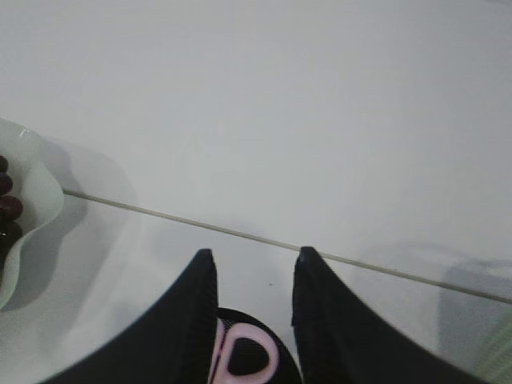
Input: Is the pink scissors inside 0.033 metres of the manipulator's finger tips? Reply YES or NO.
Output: NO
